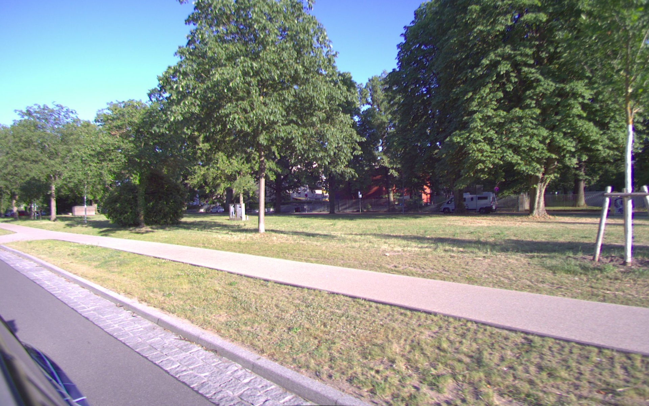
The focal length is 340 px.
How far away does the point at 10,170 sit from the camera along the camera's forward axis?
28.9 metres

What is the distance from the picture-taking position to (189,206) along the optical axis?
22.3m

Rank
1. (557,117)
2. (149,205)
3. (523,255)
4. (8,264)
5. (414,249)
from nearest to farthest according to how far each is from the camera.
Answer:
(523,255) → (414,249) → (8,264) → (557,117) → (149,205)

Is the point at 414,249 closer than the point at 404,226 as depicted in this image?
Yes

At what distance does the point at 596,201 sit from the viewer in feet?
136

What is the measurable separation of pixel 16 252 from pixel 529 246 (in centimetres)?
1599

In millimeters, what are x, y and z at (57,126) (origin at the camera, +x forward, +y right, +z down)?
(33145, -25766, -7175)

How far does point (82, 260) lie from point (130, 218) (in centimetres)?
1134

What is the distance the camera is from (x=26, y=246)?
13.8 m

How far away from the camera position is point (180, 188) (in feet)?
72.2

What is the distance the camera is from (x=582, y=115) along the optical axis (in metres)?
15.6

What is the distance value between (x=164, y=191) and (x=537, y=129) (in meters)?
21.1

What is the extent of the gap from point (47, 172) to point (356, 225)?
1128 inches

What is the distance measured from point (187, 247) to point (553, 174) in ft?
66.9

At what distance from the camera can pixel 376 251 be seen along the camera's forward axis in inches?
331

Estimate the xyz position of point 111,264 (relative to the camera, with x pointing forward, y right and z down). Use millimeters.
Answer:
(8343, -5154, 1504)

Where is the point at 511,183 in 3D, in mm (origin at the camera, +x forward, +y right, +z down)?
(40931, 23304, -2200)

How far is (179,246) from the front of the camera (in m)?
11.5

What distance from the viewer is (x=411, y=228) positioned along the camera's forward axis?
616 inches

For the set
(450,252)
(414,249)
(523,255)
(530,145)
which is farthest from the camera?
(530,145)

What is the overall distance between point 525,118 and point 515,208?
109 ft

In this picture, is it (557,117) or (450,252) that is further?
(557,117)

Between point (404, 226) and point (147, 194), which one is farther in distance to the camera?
point (147, 194)
